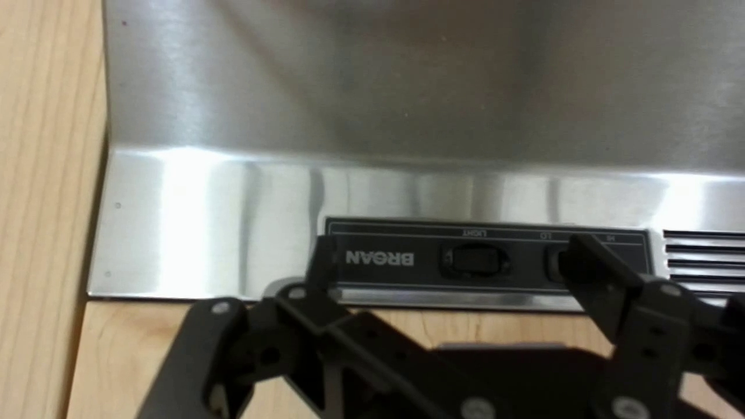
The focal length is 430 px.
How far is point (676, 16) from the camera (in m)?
0.13
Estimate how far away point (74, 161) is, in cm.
19.0
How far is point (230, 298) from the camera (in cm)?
11.0
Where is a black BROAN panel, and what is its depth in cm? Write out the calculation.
Pixel: (381, 279)
Endpoints: (488, 291), (490, 224)
Size in pixels = √((490 − 488)² + (291 − 224)²) = 67 px
True size ≈ 2.9 cm
Depth = focal length × true size / size in pixels = 430 × 2.9 / 67 = 18.6 cm
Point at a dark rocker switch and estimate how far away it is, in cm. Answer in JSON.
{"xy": [476, 260], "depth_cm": 18.4}
